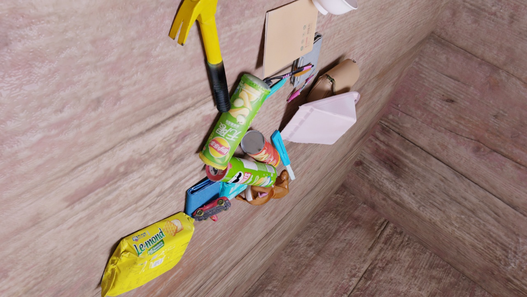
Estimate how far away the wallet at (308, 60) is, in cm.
103.3
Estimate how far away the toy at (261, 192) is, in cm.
128.6
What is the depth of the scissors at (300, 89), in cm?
111.2
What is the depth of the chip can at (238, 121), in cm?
84.8
